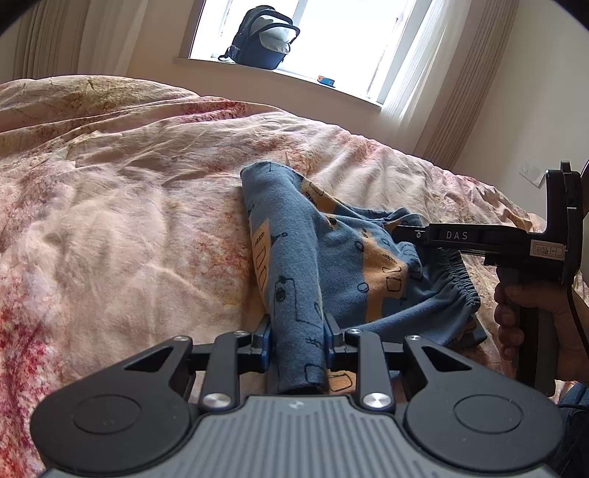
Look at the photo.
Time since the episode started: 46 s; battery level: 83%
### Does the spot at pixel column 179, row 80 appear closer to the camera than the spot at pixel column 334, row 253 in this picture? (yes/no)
no

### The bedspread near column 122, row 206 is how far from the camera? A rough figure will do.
around 8in

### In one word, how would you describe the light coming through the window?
Bright

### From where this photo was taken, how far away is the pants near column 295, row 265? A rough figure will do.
around 6in

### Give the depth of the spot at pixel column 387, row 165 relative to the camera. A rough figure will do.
around 18in

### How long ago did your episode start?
46 seconds ago

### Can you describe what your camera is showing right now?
A blue garment with tan patches is pinched in my gripper over a bed with a blotchy pink and beige cover, while a hand holds another gripper device at the right.

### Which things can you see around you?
I can see a blue patterned garment, a bed cover, a window with curtains, a dark backpack on the sill, my gripper, and a hand holding another device.

